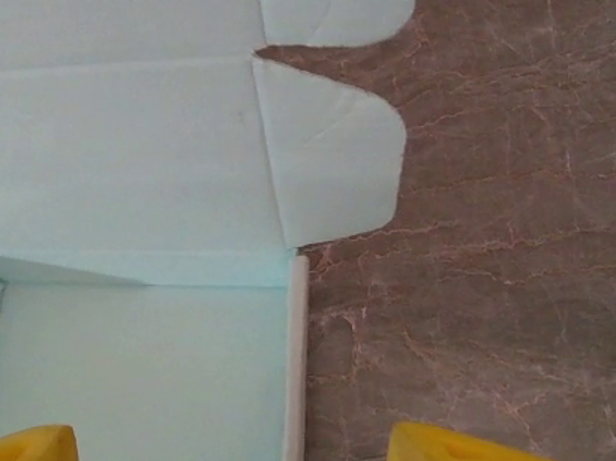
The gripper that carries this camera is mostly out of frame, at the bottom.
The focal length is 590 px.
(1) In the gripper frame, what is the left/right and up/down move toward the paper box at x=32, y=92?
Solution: 5.4 cm left; 3.7 cm up
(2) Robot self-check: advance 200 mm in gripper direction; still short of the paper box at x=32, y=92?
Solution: no
